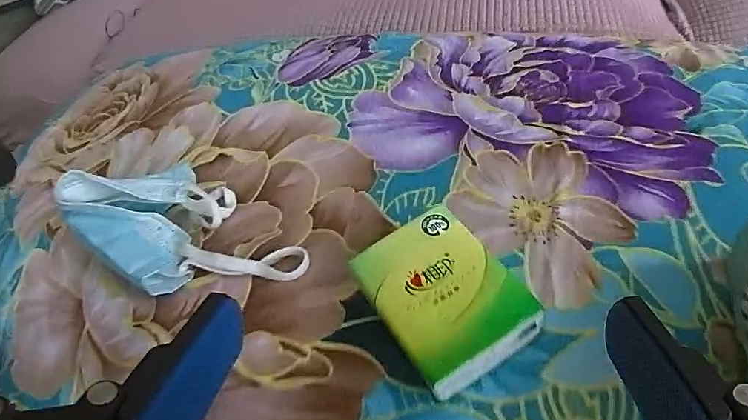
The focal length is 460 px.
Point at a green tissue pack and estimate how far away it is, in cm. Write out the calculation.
Position in the image: (455, 310)
Edges: (393, 335), (498, 260)
Span in pixels = sqrt((498 - 393)**2 + (335 - 260)**2) = 129 px
Real span ~ 4.6 cm
Depth = focal length * real span / span in pixels = 460 * 4.6 / 129 = 16.4 cm
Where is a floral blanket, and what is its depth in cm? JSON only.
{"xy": [607, 166], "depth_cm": 20.8}
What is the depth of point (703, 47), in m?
0.265
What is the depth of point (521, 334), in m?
0.149
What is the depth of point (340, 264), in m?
0.198
